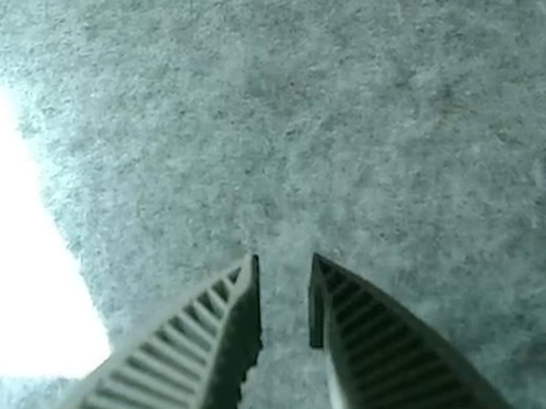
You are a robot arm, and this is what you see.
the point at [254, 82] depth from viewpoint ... 21.8 cm
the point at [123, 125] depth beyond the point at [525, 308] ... 7.0 cm
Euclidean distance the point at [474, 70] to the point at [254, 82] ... 7.7 cm
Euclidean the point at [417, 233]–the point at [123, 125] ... 11.7 cm
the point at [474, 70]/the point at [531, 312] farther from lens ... The point at [474, 70]
